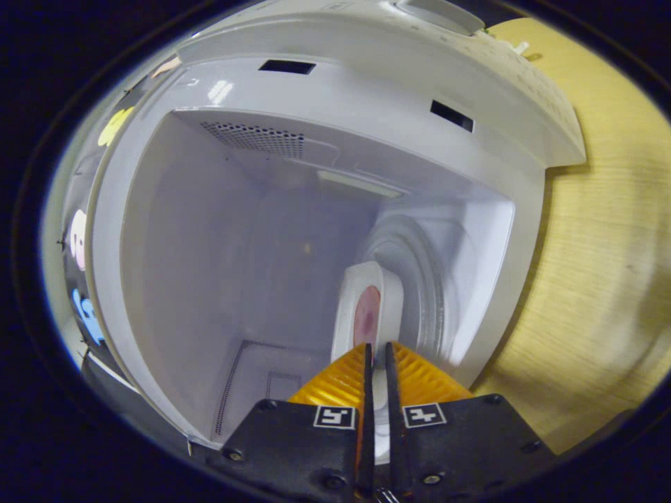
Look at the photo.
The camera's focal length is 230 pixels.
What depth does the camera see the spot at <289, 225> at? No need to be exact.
345 millimetres

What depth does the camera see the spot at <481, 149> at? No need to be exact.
78 millimetres

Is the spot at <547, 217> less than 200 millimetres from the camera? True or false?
true

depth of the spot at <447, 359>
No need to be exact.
118 millimetres

